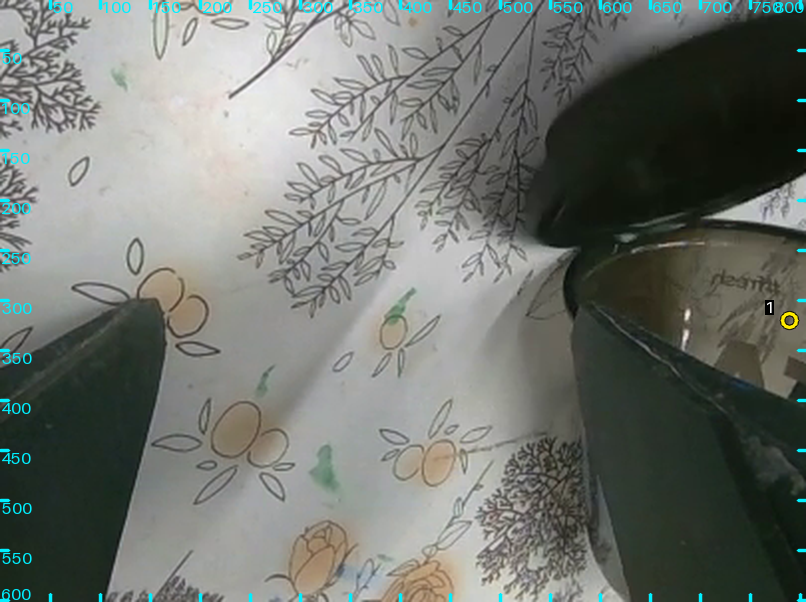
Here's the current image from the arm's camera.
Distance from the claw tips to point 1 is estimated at 13.5 cm.
